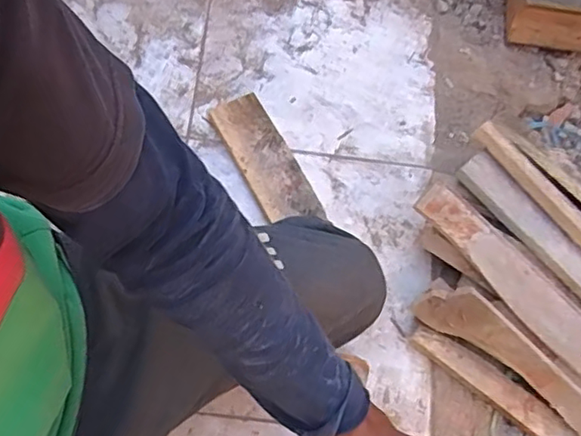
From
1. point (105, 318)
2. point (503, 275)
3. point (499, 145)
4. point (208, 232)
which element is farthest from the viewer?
point (499, 145)

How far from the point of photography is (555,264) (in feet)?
2.816

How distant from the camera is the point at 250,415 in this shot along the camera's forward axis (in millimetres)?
775

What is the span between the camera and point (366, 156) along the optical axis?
3.090ft

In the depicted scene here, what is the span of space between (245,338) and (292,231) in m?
0.281

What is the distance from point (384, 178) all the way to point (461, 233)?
0.538 ft

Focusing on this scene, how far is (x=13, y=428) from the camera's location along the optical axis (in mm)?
366

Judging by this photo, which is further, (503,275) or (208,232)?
(503,275)

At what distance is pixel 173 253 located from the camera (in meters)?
0.374

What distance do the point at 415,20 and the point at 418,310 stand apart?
21.25 inches

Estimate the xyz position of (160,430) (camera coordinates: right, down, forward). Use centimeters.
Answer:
(-12.1, 19.7, 52.6)

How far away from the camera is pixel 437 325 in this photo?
806mm

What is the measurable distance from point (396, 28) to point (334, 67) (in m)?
0.143

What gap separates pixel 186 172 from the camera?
37.6cm

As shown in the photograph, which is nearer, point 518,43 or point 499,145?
point 499,145

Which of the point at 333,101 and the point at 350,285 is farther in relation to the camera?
the point at 333,101

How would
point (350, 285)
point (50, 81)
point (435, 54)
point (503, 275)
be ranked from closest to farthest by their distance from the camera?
point (50, 81), point (350, 285), point (503, 275), point (435, 54)

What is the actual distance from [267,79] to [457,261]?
1.386 feet

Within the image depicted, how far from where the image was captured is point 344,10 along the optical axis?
1051 mm

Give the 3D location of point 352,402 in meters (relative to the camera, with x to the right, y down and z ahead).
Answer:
(0.043, 0.130, 0.409)

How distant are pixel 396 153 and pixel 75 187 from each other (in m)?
0.710

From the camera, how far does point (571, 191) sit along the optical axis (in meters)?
0.952

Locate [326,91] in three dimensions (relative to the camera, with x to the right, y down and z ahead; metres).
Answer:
(0.058, -0.208, 0.984)
